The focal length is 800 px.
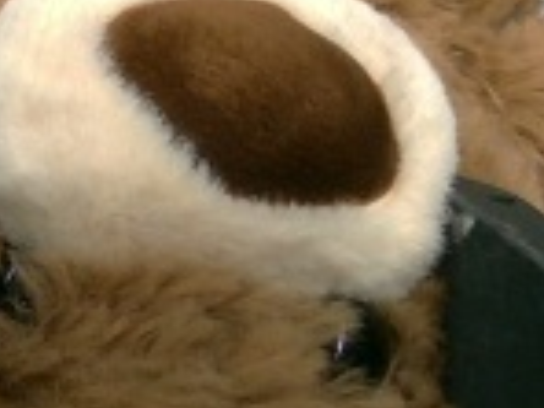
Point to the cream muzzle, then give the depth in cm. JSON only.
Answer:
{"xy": [204, 104], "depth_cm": 8.3}

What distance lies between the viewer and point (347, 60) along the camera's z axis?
90 mm

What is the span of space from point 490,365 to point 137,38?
0.163 ft

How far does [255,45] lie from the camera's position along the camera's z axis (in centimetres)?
8.7

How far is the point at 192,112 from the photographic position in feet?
0.272

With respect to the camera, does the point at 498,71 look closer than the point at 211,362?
No

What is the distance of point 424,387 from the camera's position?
0.092 metres

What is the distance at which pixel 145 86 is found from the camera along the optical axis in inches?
3.26

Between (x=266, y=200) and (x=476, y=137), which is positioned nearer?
(x=266, y=200)

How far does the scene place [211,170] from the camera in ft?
0.270

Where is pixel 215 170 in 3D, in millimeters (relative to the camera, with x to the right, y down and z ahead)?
(-6, -3, 82)

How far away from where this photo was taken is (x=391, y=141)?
90 mm

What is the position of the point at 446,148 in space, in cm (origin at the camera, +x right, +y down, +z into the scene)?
(1.9, -0.6, 9.5)

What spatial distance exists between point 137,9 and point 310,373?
0.142 ft

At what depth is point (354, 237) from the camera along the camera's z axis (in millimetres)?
87

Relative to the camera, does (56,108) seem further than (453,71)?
No

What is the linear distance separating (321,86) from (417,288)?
2.5 cm

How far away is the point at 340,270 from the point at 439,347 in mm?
15
